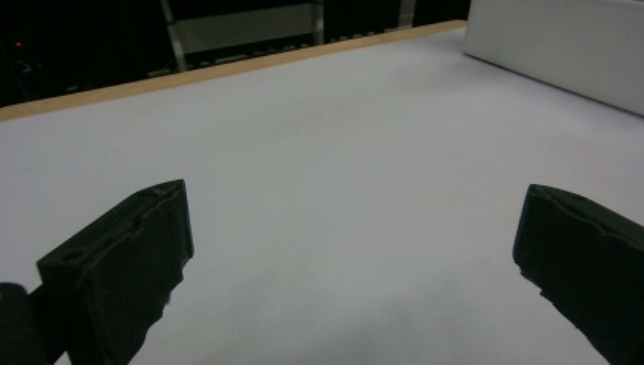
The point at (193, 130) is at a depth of 31.0 cm.
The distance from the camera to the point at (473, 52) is 44.7 cm.
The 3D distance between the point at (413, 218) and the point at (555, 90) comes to 28.6 cm.
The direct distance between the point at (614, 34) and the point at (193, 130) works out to 41.2 cm.
